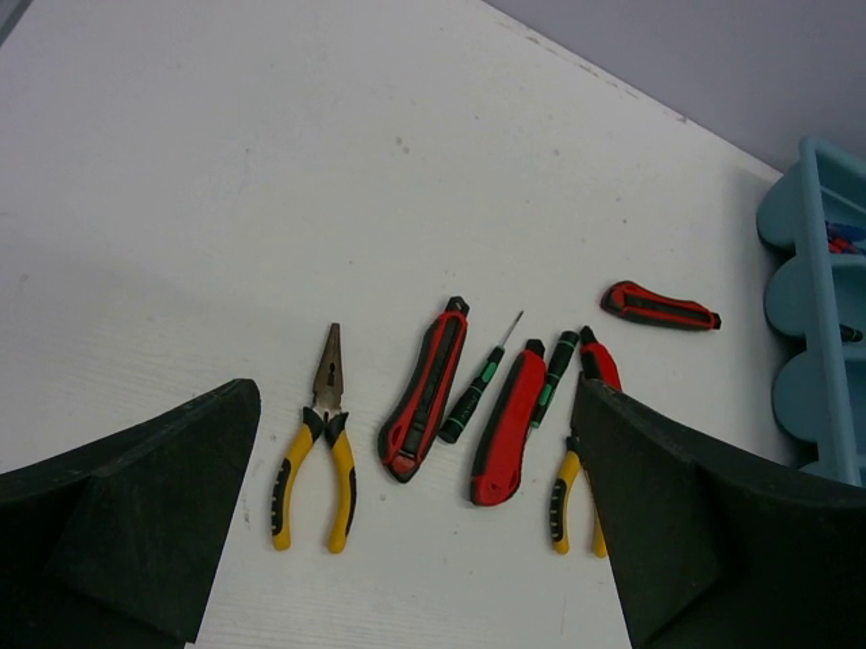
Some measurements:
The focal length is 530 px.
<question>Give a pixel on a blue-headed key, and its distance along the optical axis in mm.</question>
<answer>no blue-headed key in this image</answer>
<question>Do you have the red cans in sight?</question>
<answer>no</answer>
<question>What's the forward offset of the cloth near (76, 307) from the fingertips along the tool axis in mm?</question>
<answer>not in the image</answer>
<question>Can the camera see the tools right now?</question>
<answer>yes</answer>
